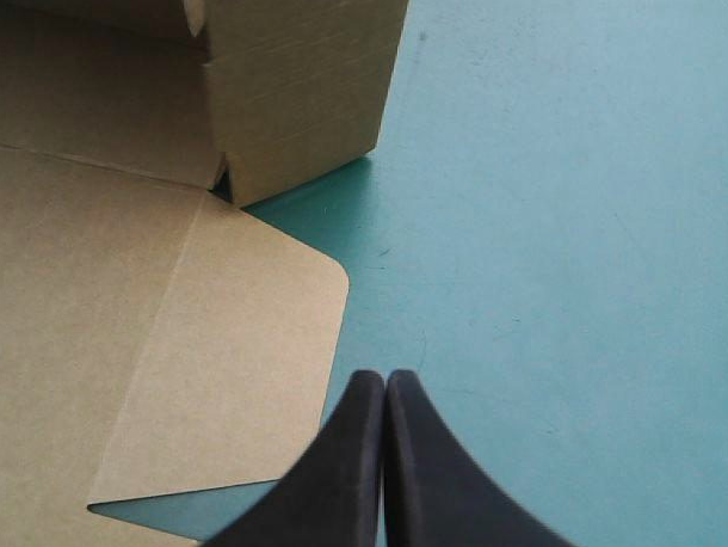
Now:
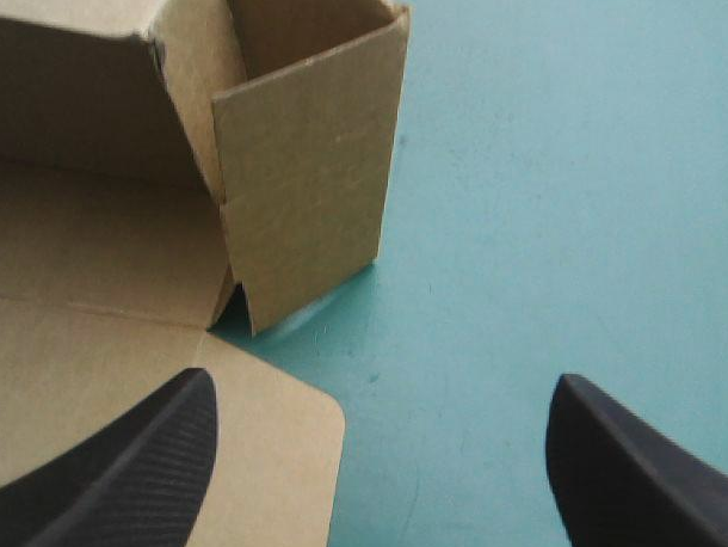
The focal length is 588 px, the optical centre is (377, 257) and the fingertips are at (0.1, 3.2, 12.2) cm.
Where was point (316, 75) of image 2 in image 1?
out of view
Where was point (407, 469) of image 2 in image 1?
[414, 337]
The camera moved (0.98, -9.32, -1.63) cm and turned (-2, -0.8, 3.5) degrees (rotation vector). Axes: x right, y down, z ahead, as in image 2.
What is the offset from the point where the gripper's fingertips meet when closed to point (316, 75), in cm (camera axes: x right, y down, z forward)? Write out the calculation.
In image 1: out of view, so can't triangulate
Depth by eye ≈ 23.5 cm
Right of the camera = (x - centre x) * depth / focal length = (316 - 377) * 23.5 / 588 = -2.4 cm
Down from the camera = (y - centre y) * depth / focal length = (75 - 257) * 23.5 / 588 = -7.3 cm
From the fingertips = (right, down, depth) - fingertips = (-2.4, -7.3, 23.5) - (0.1, 3.2, 12.2) = (-2.5, -10.5, 11.3) cm
Would the fingertips close on that exact spot? no
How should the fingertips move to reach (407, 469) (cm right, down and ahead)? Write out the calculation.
In image 1: (414, 337)
Lens distortion: small
Without the rotation = (414, 337) rotated by (2, 0.8, -3.5) degrees = (426, 314)
Shift in y = 314 - 469 = -155 px
Pixels from centre = 314 - 257 = 57 px
Depth = (focal length * move down - pixels from centre * move ahead) / shift = (588 * (-9.32) - 57 * (-1.63)) / (-155) = (-5480.16 - (-92.91)) / (-155) = -5387.25 / (-155) = 34.8 cm
Right of the camera = (x - centre x) * depth / focal length = (407 - 377) * 34.8 / 588 = 1.8 cm
Down from the camera = (y - centre y) * depth / focal length = (469 - 257) * 34.8 / 588 = 12.5 cm
From the fingertips = (right, down, depth) - fingertips = (1.8, 12.5, 34.8) - (0.1, 3.2, 12.2) = (1.7, 9.3, 22.6) cm
Would the fingertips close on that exact spot? no
